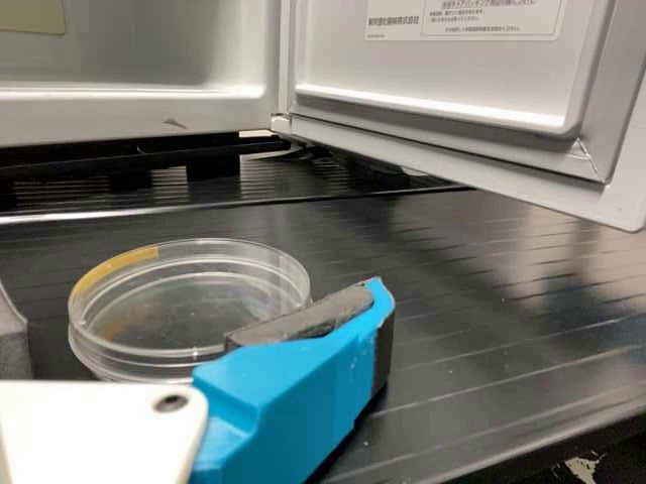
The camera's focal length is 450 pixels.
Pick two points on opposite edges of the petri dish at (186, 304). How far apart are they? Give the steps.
Real size ≈ 9.8 cm
Edges: (68, 324), (309, 290)
Size in pixels = sqrt((309 - 68)^2 + (324 - 290)^2) = 243 px
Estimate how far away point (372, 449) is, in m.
0.147
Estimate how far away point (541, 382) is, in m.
0.181
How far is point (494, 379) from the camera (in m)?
0.181
